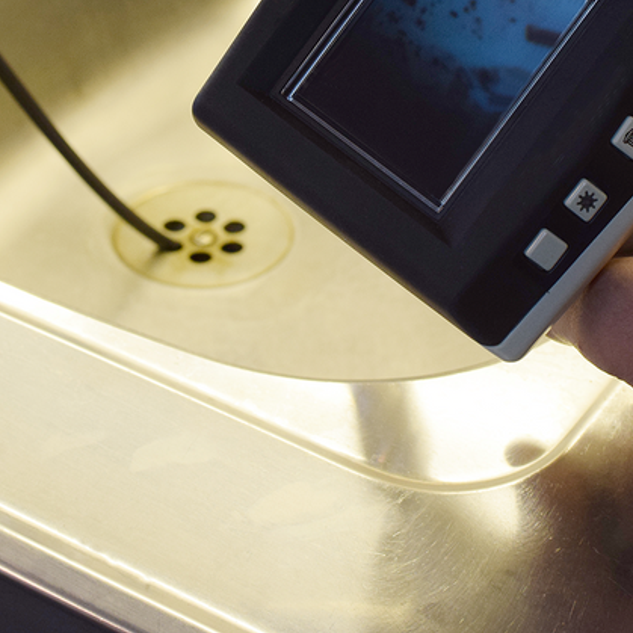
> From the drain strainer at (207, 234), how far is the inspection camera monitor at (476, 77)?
25.8 centimeters
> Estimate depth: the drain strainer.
66.3 centimeters
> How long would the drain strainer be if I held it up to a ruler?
7.1 centimeters
